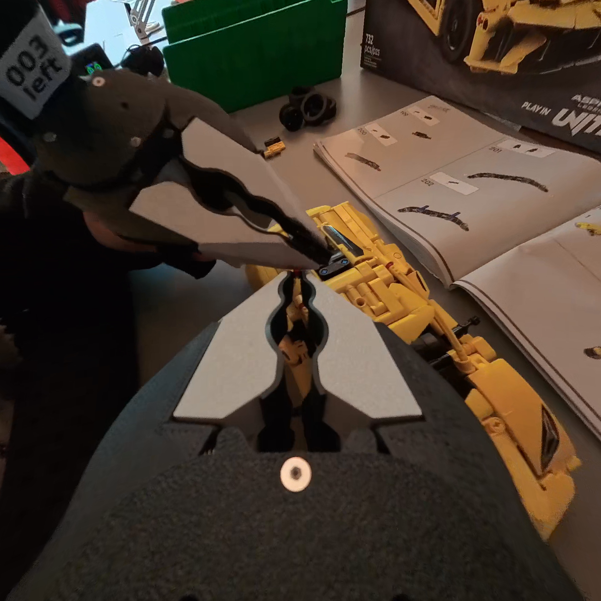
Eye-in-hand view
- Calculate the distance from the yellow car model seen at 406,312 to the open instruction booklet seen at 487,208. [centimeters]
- 17.0 centimeters.
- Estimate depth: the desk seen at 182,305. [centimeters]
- 26.1 centimeters.
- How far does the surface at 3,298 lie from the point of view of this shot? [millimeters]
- 238 millimeters.
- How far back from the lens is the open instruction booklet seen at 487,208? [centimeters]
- 23.8 centimeters.
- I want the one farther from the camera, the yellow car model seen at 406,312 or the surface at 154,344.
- The surface at 154,344.
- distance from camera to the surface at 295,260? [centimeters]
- 13.7 centimeters.
